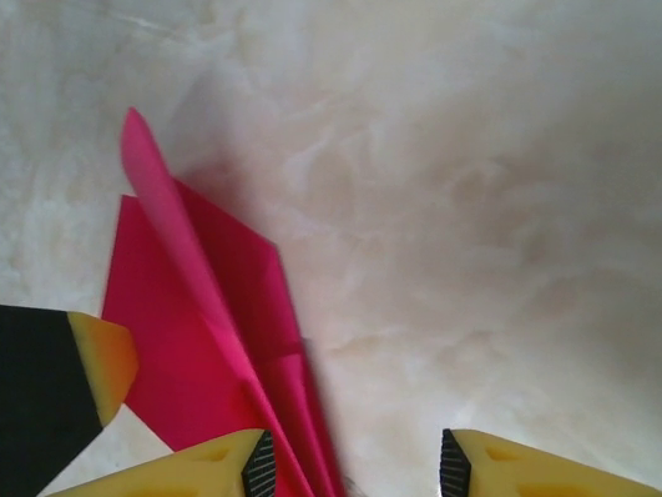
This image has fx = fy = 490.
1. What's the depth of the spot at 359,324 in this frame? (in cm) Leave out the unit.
15.3
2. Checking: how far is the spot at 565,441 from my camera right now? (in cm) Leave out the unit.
11.1
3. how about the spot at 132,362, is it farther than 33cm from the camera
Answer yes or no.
no
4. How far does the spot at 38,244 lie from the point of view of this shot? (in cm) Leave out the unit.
34.7
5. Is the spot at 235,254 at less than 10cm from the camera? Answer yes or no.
no
